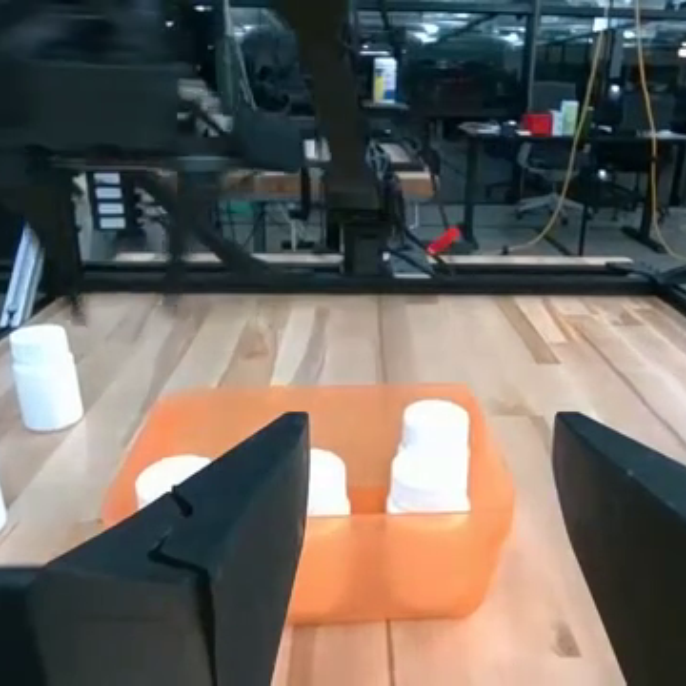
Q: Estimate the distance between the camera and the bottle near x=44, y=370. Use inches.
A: 17.3 inches
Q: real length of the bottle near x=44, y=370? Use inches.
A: 3.1 inches
